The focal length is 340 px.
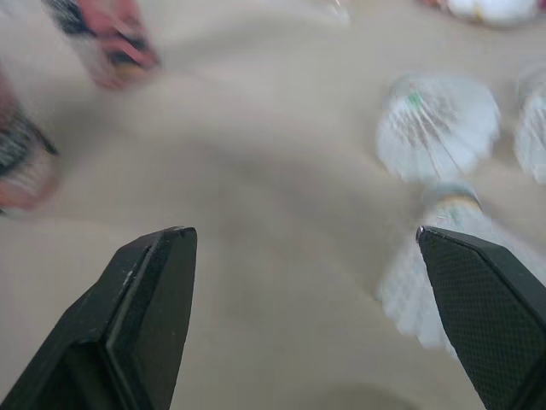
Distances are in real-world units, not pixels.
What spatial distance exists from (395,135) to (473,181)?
5.5 cm

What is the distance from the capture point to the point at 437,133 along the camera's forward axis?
208mm

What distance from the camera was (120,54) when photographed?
299mm

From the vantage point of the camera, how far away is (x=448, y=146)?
20.6 cm

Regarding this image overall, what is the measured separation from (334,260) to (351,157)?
0.078 metres

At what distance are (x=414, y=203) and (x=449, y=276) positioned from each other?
10.6cm

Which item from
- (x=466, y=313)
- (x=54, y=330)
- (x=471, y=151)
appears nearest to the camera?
(x=54, y=330)

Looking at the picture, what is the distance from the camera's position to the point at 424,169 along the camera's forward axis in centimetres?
19.9

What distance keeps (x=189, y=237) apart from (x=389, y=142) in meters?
0.165

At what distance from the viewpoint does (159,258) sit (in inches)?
2.81

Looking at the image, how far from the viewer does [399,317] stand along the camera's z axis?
142mm

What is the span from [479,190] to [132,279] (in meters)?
0.188

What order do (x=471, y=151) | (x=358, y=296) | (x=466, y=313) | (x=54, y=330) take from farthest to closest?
(x=471, y=151) → (x=358, y=296) → (x=466, y=313) → (x=54, y=330)

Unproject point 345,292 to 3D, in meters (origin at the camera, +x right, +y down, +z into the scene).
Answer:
(0.033, 0.040, 0.154)

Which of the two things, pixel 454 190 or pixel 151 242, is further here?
pixel 454 190

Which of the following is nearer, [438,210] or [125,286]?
[125,286]

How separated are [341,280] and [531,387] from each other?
0.101 m

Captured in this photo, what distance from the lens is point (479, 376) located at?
7.2 cm

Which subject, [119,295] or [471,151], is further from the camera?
[471,151]

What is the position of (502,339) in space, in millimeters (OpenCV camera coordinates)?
(46, 26, 65)

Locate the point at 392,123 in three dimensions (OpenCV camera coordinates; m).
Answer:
(0.078, -0.055, 0.219)

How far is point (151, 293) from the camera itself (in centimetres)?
6.4

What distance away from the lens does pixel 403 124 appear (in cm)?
21.5
